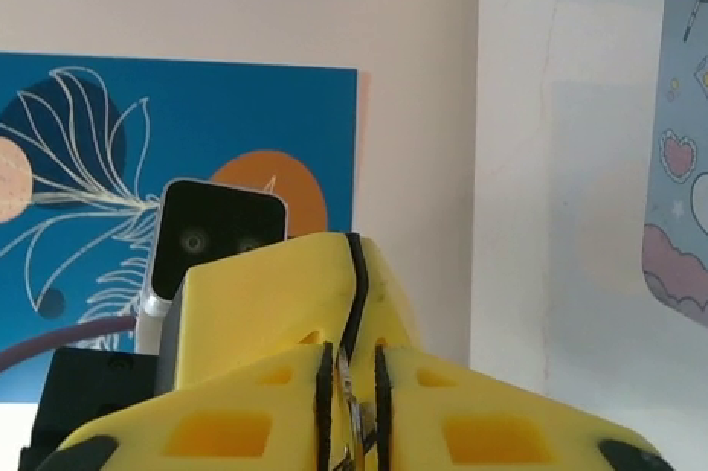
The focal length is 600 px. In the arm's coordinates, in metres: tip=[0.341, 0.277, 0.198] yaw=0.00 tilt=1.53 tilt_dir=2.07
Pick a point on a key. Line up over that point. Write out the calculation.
Key: at (356, 450)
Going straight down, the gripper lands at: (355, 374)
Gap right in the image ≈ -0.013 m
Gap up in the image ≈ -0.009 m
Image right, in the arm's axes = (cos(yaw), sin(yaw)) = (cos(0.00), sin(0.00)) = (1.000, 0.000)
Image up, in the arm's axes = (-sin(yaw), cos(yaw)) = (0.000, 1.000)
Move = gap right × image right + gap up × image up = -0.013 × (1.000, 0.000) + (-0.009) × (0.000, 1.000) = (-0.013, -0.009) m
Target = tip + move = (0.341, 0.277) + (-0.013, -0.009) = (0.328, 0.268) m
Distance to move = √((-0.013)² + (-0.009)²) = 0.016 m
Lined up before moving (within 0.02 m)? 0.016 < 0.02, so yes
